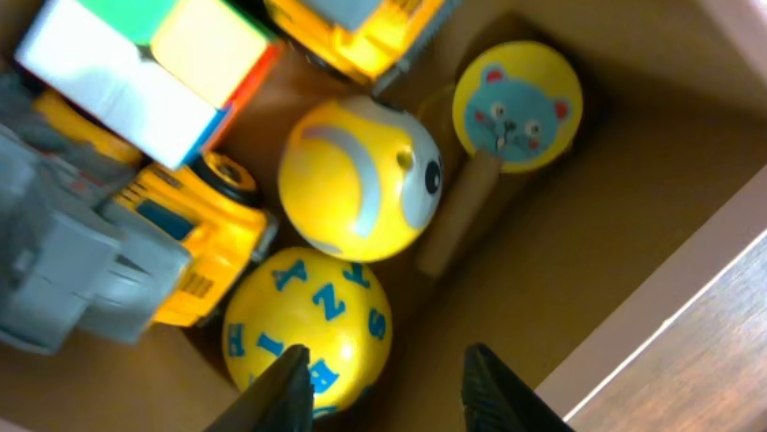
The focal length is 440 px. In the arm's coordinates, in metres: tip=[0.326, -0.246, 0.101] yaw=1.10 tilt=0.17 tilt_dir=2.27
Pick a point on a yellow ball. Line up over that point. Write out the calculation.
Yellow ball: at (309, 303)
Going straight down, the gripper lands at: (377, 260)
Error right in the image: about -0.023 m
Error up in the image: about -0.014 m
Image right, in the arm's axes = (cos(yaw), sin(yaw)) = (cos(1.10), sin(1.10)) = (0.454, 0.891)
Image up, in the arm's axes = (-sin(yaw), cos(yaw)) = (-0.891, 0.454)
Move = error right * image right + error up * image up = -0.023 * (0.454, 0.891) + (-0.014) * (-0.891, 0.454) = (0.002, -0.027) m
Goal = tip + move = (0.326, -0.246) + (0.002, -0.027) = (0.328, -0.273) m
Distance to move = sqrt(0.002^2 + (-0.027)^2) = 0.027 m
Lined up to begin with (within 0.02 m)? 0.027 >= 0.02, so no
